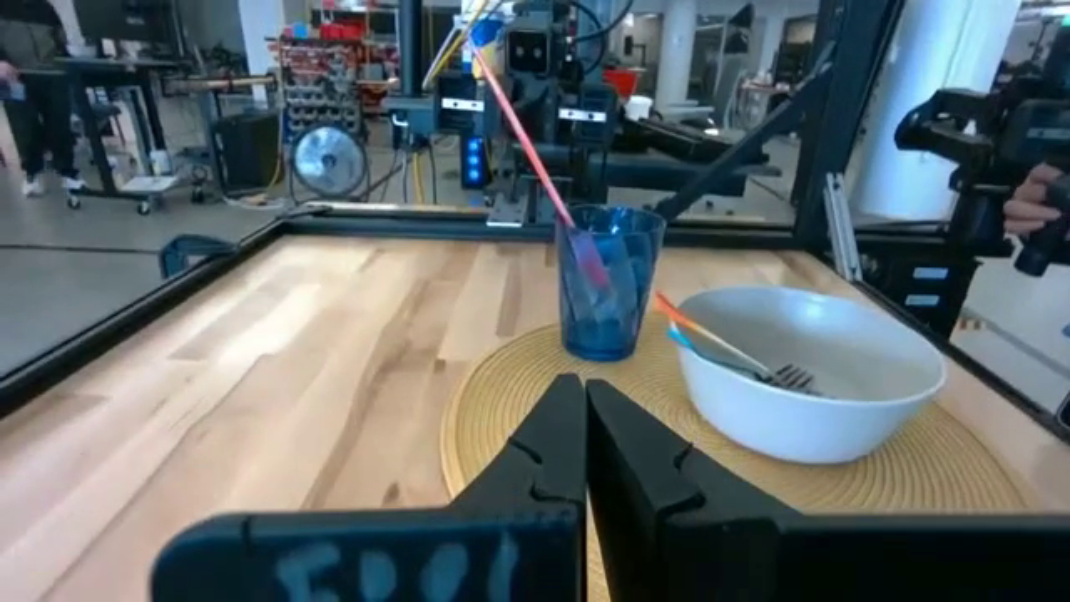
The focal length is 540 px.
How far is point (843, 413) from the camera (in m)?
0.29
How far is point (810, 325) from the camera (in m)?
0.42
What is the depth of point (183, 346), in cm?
37.0
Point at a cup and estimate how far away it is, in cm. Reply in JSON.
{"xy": [604, 310], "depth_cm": 39.1}
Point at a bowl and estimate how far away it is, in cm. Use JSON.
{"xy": [875, 365], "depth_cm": 38.0}
